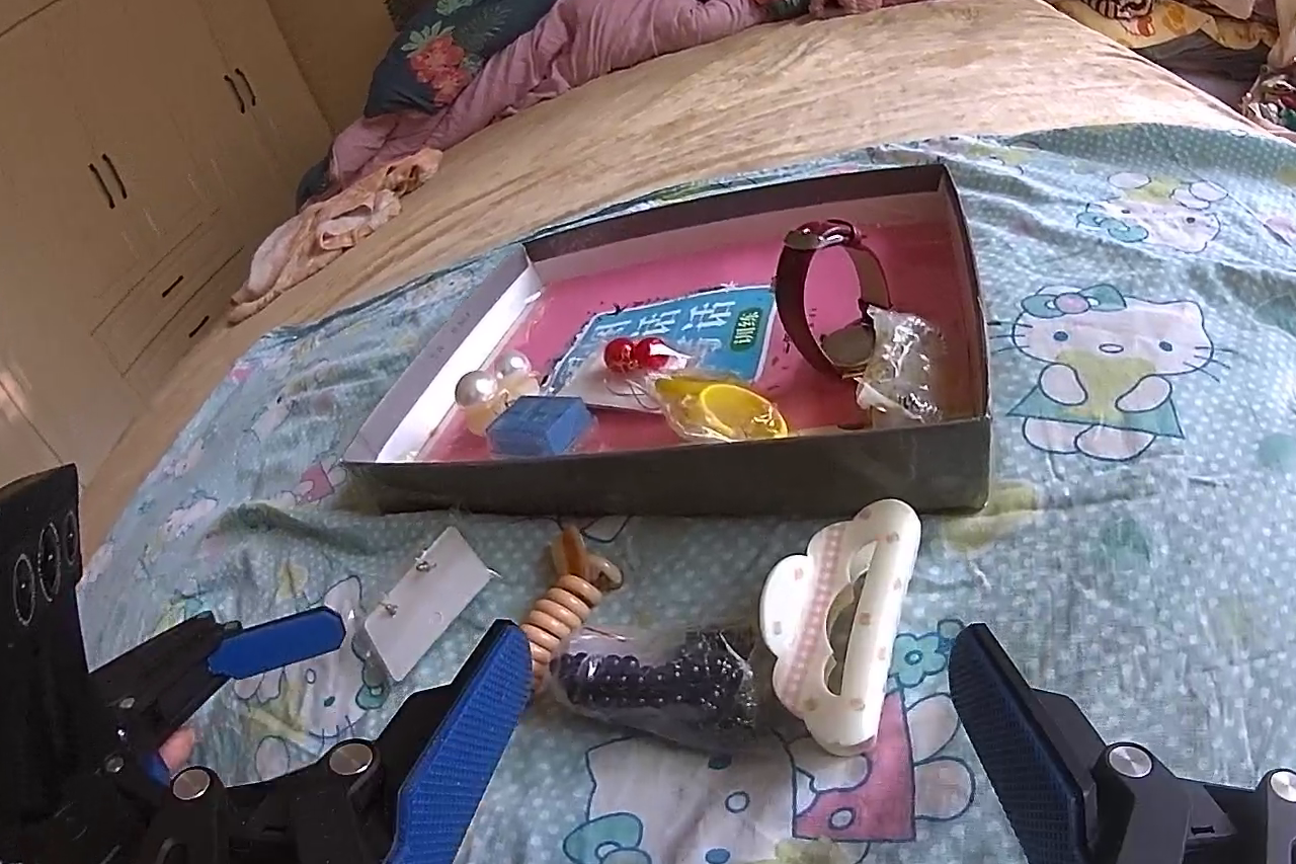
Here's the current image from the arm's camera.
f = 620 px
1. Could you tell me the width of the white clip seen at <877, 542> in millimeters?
39 millimeters.
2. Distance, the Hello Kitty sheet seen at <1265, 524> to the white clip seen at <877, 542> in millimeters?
138 millimeters.
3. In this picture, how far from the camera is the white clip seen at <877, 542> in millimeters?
180 millimeters.
